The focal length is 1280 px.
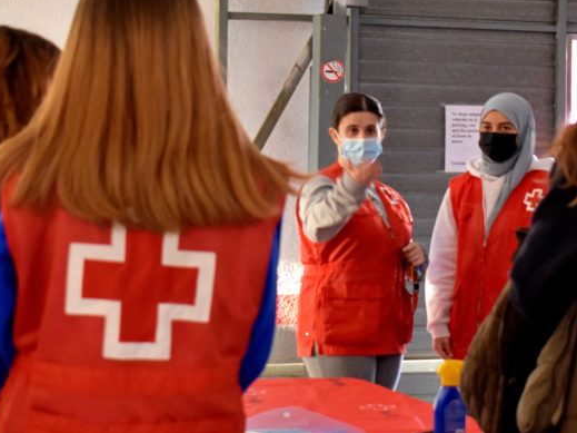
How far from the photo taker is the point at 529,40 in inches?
261

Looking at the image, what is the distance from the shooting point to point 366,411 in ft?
9.96

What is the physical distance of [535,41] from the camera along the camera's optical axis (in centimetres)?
664

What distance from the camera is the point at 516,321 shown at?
1.87 meters

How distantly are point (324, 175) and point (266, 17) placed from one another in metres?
2.01

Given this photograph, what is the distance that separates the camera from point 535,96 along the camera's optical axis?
663 centimetres

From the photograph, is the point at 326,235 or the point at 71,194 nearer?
the point at 71,194

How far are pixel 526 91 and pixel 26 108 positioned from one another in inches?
186

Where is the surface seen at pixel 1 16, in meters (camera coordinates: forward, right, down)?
(6.05, -1.33, -0.93)

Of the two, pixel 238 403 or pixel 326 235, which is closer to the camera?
pixel 238 403

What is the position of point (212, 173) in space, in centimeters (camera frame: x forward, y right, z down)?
(162, -9, -5)

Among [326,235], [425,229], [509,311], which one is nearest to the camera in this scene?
[509,311]

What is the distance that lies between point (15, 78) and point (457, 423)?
1058 millimetres

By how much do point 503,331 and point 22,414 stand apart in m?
0.72

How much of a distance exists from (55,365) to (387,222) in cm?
293

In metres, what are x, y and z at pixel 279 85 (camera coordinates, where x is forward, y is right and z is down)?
(6.27, -0.04, -0.64)

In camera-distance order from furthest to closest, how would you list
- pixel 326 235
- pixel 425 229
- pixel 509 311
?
1. pixel 425 229
2. pixel 326 235
3. pixel 509 311

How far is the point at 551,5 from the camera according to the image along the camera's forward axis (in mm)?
6649

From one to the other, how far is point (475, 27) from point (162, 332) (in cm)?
518

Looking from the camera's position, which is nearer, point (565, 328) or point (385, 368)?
point (565, 328)

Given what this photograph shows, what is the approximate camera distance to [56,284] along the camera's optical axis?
1.58 meters

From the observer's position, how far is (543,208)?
1812mm

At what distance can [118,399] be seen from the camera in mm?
1575
